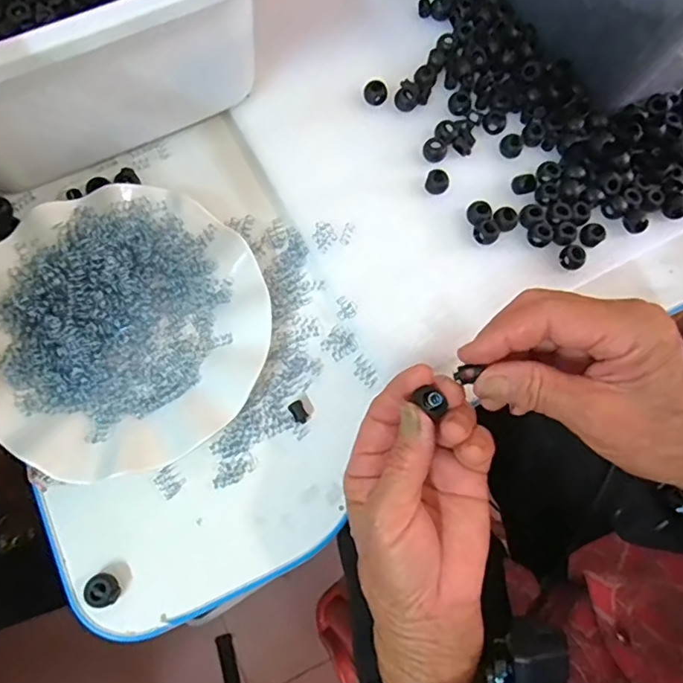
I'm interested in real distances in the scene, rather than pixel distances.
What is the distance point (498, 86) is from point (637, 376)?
0.29m

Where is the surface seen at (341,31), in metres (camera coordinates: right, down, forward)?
(0.000, -0.251, 0.447)

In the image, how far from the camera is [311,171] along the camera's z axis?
15.88 inches

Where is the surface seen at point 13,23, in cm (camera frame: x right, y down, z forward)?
(-21.8, -21.1, 36.9)

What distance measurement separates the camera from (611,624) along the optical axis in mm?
339

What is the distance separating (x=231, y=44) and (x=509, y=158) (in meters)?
0.22

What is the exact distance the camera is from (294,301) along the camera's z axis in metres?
0.38

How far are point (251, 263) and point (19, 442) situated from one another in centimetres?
17.3

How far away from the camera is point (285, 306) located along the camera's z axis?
377 mm

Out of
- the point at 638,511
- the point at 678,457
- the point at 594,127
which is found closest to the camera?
the point at 678,457

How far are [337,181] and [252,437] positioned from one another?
0.640ft

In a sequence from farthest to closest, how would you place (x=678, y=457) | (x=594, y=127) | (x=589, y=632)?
(x=594, y=127), (x=589, y=632), (x=678, y=457)

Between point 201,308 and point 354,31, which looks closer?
point 201,308

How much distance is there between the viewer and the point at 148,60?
0.35m

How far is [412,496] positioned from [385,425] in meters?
0.04

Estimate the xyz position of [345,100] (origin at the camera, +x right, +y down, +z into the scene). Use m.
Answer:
(0.003, -0.187, 0.428)

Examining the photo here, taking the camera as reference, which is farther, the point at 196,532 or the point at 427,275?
the point at 427,275

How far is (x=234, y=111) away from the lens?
418mm

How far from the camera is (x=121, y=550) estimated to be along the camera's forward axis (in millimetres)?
320

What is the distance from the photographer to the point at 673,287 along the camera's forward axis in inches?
16.42

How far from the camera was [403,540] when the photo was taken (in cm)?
26.7

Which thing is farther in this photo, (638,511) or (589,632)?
(589,632)

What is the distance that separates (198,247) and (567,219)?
0.870ft
